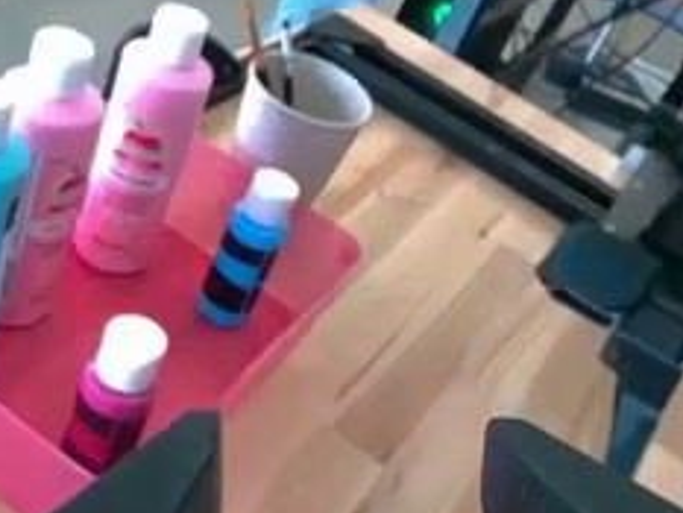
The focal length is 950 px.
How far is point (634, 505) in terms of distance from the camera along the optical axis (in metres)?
0.082

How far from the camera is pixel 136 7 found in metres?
2.737

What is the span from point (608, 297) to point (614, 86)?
7.811 feet

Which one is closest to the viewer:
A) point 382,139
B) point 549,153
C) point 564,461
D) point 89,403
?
point 564,461

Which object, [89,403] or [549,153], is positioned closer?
[89,403]

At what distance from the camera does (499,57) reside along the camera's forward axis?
2.241 m

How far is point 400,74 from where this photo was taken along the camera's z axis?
0.909m

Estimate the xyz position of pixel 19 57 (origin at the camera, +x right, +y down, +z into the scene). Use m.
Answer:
(-0.801, -0.491, 2.322)

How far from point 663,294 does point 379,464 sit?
0.222m

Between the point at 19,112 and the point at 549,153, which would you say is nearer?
the point at 19,112

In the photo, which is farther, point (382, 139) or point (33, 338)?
point (382, 139)

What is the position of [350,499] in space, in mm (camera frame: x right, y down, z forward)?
(4, 131, 507)

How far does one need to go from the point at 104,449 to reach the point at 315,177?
0.845ft

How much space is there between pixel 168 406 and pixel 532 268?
1.182 ft

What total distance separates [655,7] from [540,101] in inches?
30.44

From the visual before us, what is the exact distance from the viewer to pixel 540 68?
2.543 metres

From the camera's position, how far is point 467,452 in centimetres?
57.1

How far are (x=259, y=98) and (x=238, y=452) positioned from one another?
0.723 ft

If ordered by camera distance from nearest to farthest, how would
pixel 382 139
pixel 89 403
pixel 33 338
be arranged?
pixel 89 403
pixel 33 338
pixel 382 139

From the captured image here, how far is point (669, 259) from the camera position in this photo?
0.822 metres

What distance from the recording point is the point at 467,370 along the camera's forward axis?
63.2 cm

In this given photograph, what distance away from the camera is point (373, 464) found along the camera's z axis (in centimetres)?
53.3

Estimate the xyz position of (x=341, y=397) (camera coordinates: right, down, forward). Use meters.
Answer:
(-0.001, 0.085, 0.566)
